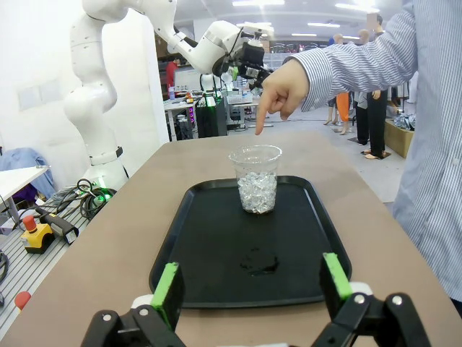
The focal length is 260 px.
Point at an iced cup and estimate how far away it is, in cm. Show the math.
Position in the image: (254, 173)
Edge pixels: (255, 145), (255, 212)
Span in the image = 212 - 145 = 67 px
Actual span ≈ 11.4 cm
Depth = focal length * actual span / span in the image = 260 * 11.4 / 67 = 44.2 cm
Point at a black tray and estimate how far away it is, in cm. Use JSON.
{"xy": [241, 259], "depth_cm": 34.5}
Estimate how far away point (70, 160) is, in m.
2.096
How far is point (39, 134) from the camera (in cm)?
201.5
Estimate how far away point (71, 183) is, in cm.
219.1
